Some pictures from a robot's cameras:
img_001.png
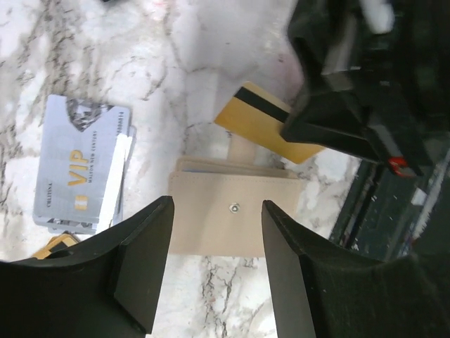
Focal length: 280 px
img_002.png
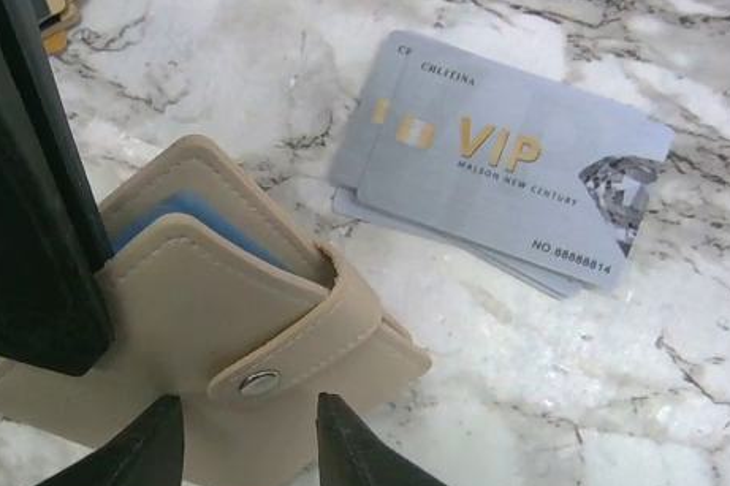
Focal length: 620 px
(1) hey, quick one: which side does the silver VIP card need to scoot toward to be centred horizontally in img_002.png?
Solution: Left
